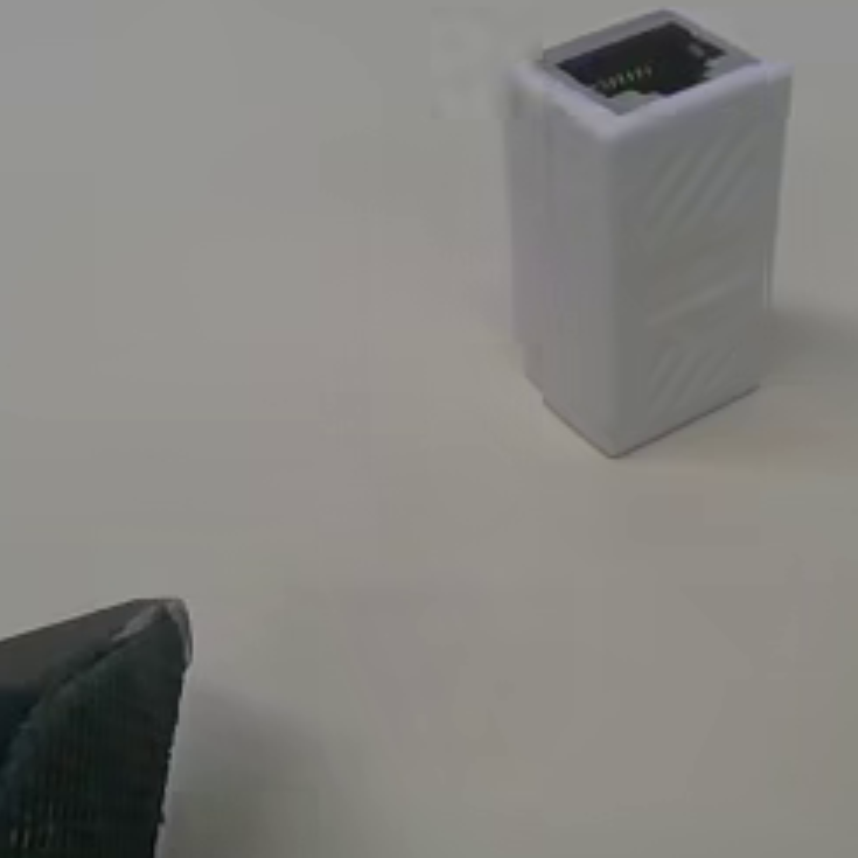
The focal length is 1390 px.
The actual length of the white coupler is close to 3.8 cm.
